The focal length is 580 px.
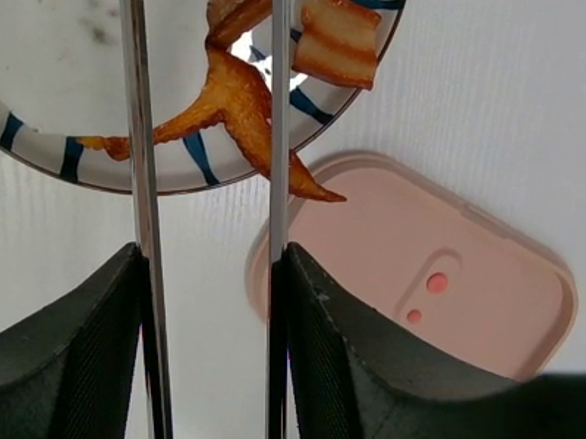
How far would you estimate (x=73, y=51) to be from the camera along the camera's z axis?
0.639 ft

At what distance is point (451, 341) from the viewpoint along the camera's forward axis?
0.33m

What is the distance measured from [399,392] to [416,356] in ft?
0.08

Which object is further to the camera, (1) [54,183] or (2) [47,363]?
(1) [54,183]

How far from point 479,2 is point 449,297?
0.491 ft

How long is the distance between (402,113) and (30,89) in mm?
165

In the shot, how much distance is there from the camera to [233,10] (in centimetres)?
21.2

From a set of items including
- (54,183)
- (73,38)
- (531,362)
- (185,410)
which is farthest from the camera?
(531,362)

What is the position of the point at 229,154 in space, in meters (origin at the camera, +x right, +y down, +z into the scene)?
(-0.027, -0.028, 0.241)

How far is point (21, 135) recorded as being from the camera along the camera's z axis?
0.21 metres

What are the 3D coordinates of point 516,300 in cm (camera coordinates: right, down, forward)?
(12.1, 4.3, 33.3)

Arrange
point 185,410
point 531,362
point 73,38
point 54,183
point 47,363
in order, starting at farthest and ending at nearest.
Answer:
point 531,362
point 185,410
point 54,183
point 73,38
point 47,363

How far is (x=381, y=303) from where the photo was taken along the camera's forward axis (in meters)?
0.31

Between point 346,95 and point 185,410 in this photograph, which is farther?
point 185,410

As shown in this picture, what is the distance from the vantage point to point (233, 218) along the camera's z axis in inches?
10.52

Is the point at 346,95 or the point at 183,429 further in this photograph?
the point at 183,429

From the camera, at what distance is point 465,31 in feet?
0.88

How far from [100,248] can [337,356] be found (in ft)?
0.64

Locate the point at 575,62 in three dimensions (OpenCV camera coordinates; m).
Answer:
(0.137, -0.077, 0.290)

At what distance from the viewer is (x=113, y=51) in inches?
7.75

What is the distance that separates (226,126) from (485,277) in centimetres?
17.1

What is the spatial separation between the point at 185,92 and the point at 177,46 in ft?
0.06

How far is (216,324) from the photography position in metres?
0.29
